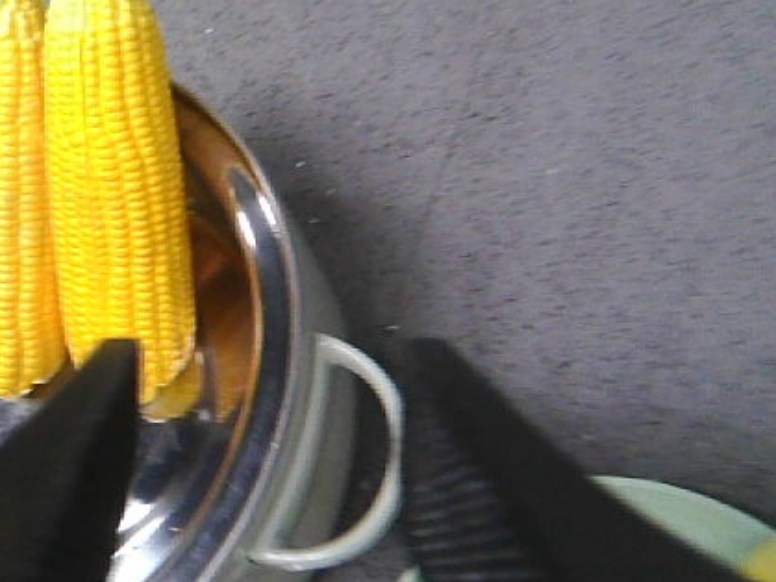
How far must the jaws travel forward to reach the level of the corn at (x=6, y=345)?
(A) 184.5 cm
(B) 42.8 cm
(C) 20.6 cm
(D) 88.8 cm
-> (C)
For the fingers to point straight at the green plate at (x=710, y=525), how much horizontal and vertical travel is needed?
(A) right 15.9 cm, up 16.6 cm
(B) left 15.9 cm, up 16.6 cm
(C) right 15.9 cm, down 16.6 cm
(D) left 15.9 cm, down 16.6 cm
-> (C)
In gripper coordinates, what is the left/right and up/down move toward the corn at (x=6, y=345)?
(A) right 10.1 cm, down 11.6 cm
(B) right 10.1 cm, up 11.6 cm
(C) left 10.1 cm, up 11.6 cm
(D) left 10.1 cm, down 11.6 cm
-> (D)
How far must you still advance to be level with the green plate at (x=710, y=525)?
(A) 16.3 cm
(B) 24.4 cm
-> (A)
